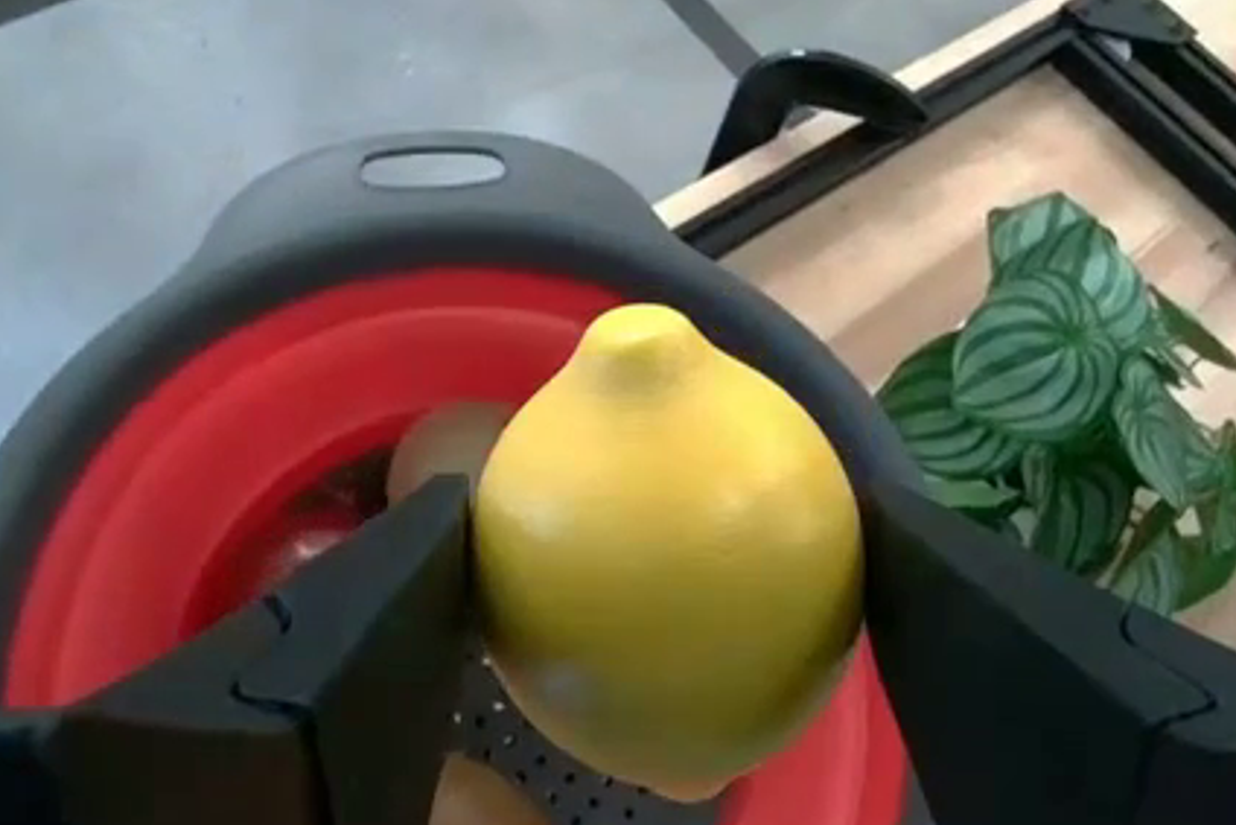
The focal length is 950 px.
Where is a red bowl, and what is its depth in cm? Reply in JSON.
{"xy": [298, 395], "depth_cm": 22.7}
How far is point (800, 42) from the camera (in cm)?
173.4
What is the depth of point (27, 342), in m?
1.309
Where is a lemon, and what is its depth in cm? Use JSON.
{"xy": [669, 511], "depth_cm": 8.6}
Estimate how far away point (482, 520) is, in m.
0.095
